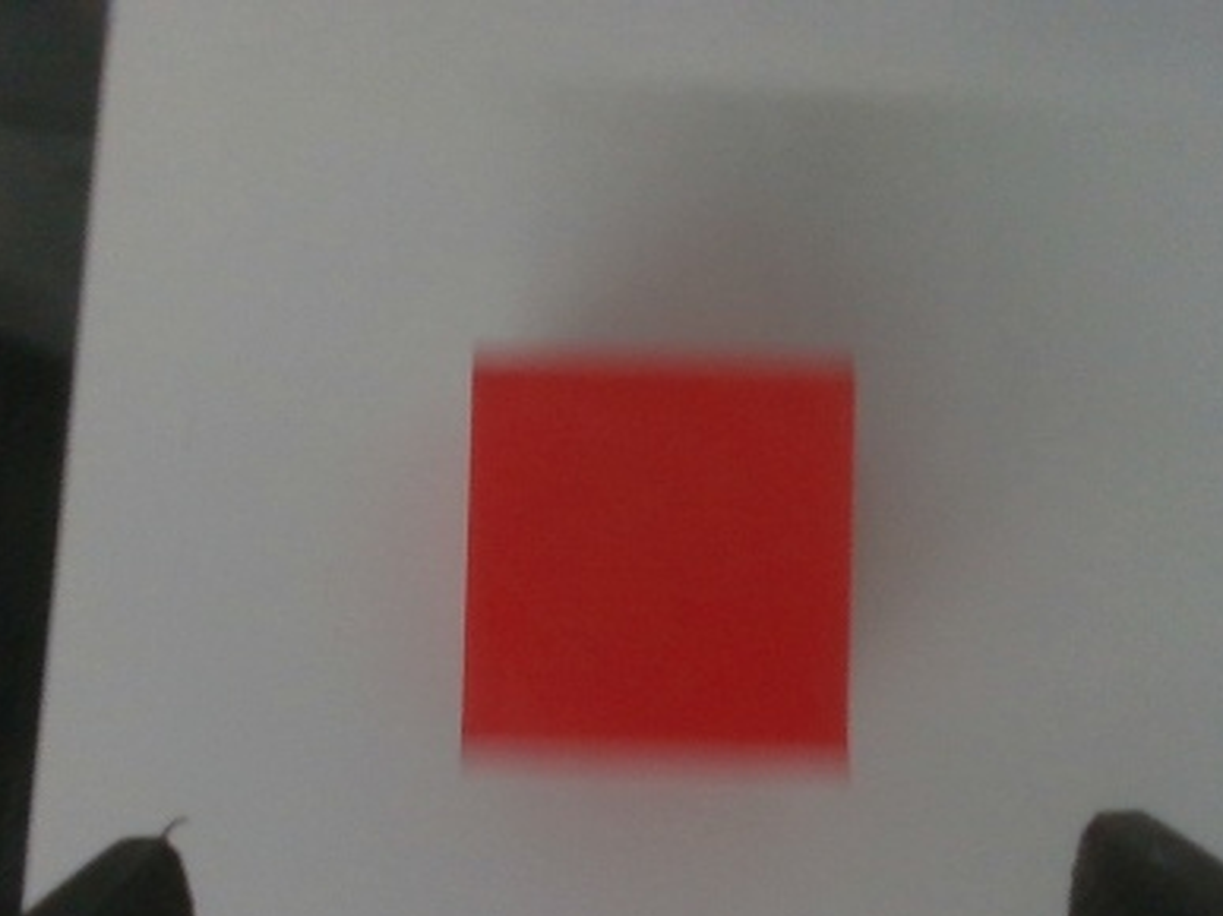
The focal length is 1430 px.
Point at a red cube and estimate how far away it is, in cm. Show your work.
Location: (662, 462)
Edges: (654, 764), (664, 359)
Size in the image = √((664 − 654)² + (764 − 359)²) = 405 px
Real size ≈ 5.2 cm
Depth = focal length × real size / size in the image = 1430 × 5.2 / 405 = 18.4 cm
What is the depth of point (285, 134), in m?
0.245
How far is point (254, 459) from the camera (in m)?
0.243
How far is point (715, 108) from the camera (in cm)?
24.3
